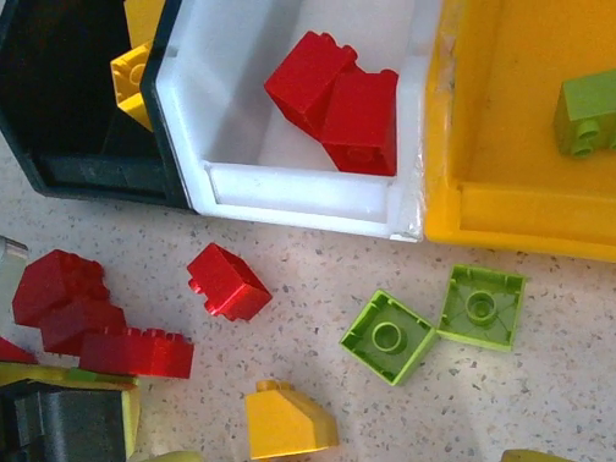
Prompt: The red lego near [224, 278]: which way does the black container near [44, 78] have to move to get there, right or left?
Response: right

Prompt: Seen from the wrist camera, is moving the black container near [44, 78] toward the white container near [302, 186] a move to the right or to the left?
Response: right

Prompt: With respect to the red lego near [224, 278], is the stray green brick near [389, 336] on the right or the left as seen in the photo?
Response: right

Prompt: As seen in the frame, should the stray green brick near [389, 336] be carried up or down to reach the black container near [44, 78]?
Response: up

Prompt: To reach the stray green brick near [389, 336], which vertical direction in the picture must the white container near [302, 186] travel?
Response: down

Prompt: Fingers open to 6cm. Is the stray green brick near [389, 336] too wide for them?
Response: no

